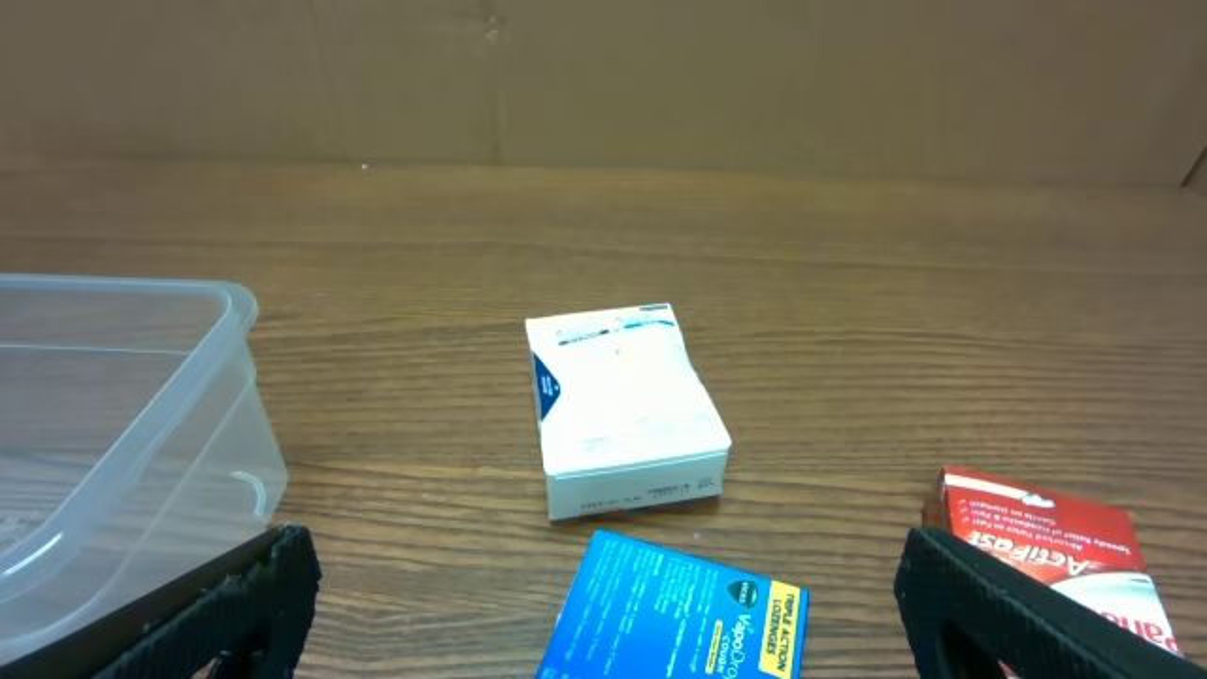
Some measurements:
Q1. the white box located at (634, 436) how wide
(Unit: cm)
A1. 7.8 cm

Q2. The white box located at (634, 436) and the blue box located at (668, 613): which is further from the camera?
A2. The white box

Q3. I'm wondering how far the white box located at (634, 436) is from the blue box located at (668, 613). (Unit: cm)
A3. 7.4 cm

